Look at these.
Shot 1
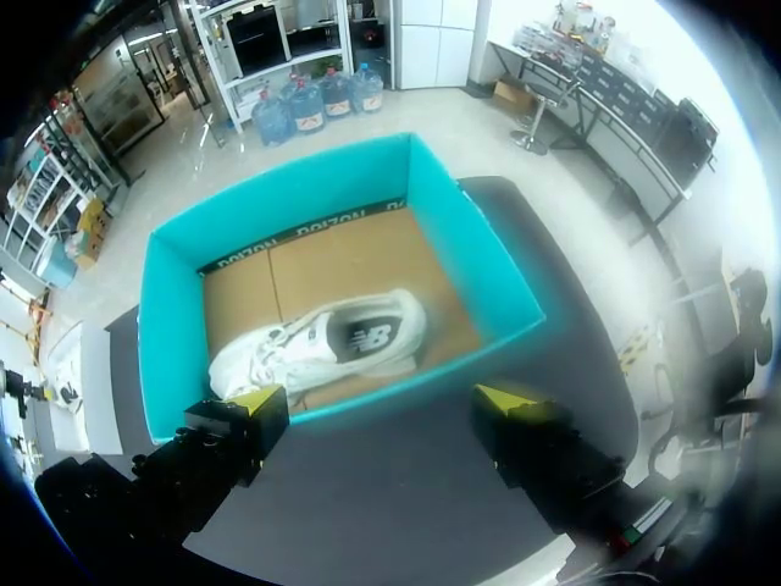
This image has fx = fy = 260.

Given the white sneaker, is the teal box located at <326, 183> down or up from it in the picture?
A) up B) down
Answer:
A
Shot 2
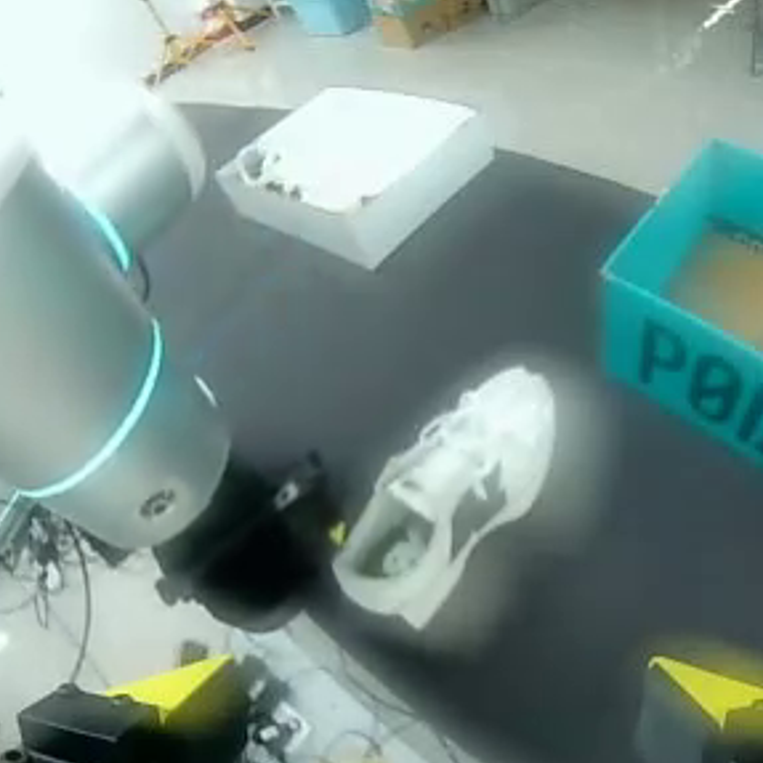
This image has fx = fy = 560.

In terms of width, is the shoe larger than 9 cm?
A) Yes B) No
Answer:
A
